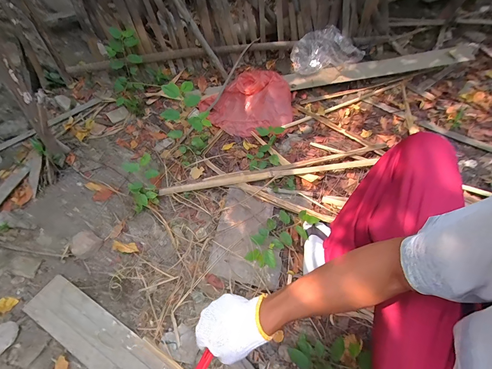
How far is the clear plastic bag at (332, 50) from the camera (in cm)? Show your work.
Endpoints: (293, 69), (365, 51)
Real span: about 33.1 cm
Span in the image = sqrt((365 - 293)^2 + (69 - 51)^2) = 74 px
Focal length: about 270 px
Depth = focal length * real span / span in the image = 270 * 33.1 / 74 = 120.8 cm
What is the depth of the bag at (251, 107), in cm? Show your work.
Endpoints: (198, 105), (291, 106)
Real span: about 40.3 cm
Span in the image = sqrt((291 - 198)^2 + (106 - 105)^2) = 93 px
Depth = focal length * real span / span in the image = 270 * 40.3 / 93 = 117.0 cm
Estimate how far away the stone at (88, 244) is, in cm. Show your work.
Endpoints: (93, 232), (75, 256)
Real span: about 9.0 cm
Span in the image = sqrt((93 - 75)^2 + (256 - 232)^2) = 30 px
Depth = focal length * real span / span in the image = 270 * 9.0 / 30 = 81.0 cm
